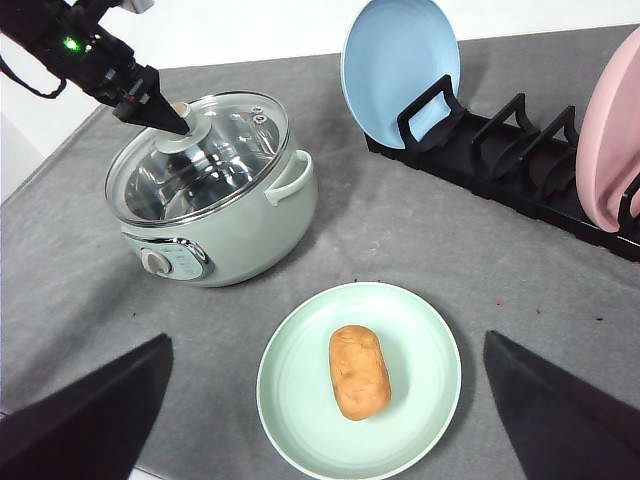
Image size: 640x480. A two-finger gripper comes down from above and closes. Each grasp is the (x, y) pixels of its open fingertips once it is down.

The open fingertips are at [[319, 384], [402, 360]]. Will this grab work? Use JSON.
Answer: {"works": true}

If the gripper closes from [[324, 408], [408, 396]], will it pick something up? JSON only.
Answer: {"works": true}

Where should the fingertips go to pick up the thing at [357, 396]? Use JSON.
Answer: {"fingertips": [[324, 383], [398, 364]]}

